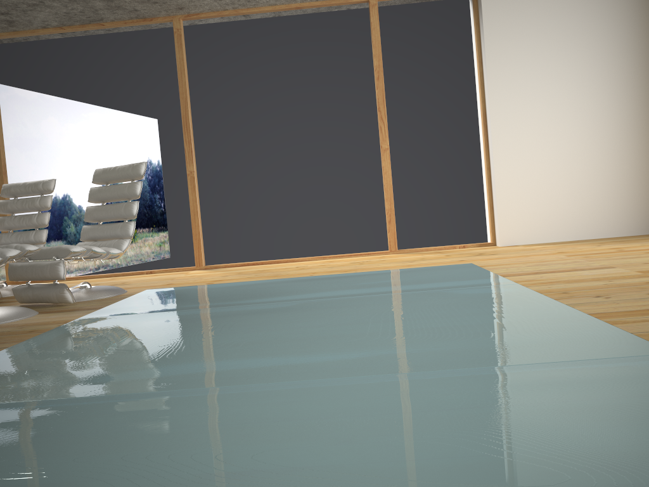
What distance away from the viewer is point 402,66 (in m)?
5.34

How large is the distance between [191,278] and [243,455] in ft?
12.3

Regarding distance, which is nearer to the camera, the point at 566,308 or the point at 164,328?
the point at 566,308

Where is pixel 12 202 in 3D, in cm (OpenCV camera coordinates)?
(-280, -22, 506)

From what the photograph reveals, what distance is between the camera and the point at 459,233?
5.37 metres

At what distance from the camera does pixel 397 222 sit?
5.39m

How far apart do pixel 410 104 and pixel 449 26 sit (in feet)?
2.66

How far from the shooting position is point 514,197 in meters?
5.19

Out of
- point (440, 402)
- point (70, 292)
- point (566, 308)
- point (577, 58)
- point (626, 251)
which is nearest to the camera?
point (440, 402)

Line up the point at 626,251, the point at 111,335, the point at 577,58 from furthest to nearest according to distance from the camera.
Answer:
the point at 577,58 → the point at 626,251 → the point at 111,335

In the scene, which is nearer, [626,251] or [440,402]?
[440,402]

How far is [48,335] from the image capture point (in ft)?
8.82

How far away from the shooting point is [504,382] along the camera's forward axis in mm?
1463

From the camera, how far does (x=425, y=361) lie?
1.71 metres

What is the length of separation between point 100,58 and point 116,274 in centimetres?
210

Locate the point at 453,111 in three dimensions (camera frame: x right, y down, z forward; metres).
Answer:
(1.22, -1.09, 5.33)

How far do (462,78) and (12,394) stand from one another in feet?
15.3

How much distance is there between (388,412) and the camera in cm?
132

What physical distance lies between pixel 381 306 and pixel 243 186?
3.03 m

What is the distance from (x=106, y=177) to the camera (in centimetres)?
444

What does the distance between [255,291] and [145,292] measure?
3.10ft

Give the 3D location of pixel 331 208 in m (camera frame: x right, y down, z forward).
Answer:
(0.07, -0.18, 5.40)
